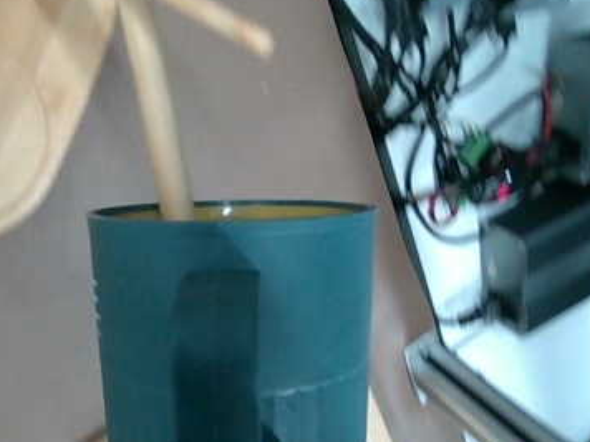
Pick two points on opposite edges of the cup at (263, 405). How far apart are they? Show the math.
Real span ~ 6.8 cm
Endpoints: (106, 413), (364, 400)
Apparent span = sqrt((364 - 106)**2 + (413 - 400)**2) = 258 px
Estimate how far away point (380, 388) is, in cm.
63.5
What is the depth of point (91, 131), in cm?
41.0
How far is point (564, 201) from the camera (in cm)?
59.9
